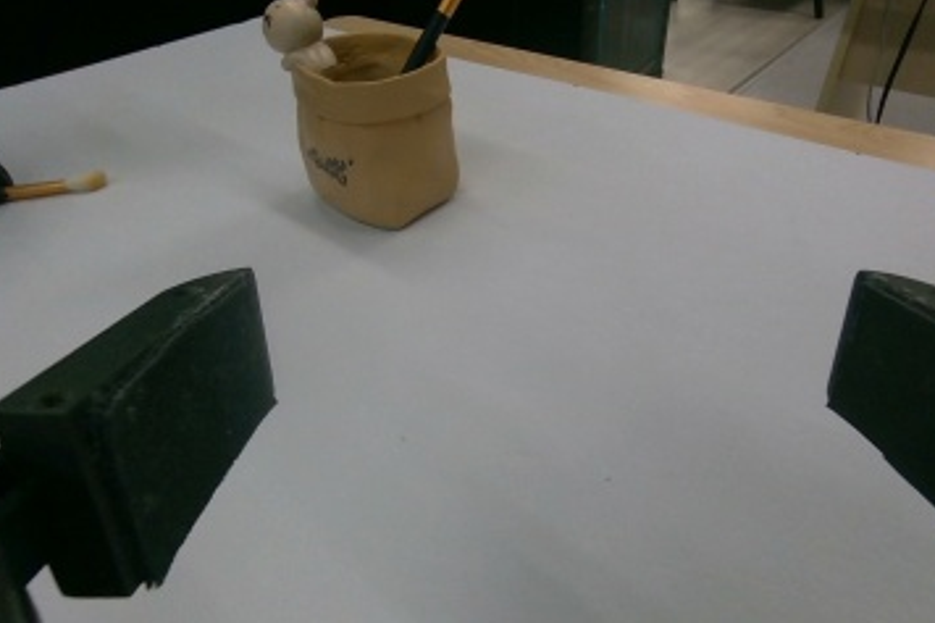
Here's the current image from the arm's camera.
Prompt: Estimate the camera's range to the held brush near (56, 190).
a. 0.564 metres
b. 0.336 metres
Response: b. 0.336 metres

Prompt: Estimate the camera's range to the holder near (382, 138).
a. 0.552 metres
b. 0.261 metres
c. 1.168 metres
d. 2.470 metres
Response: b. 0.261 metres

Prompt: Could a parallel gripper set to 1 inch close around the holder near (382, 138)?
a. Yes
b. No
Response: b. No

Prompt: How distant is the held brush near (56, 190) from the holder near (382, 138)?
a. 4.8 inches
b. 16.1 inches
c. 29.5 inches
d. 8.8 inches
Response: d. 8.8 inches

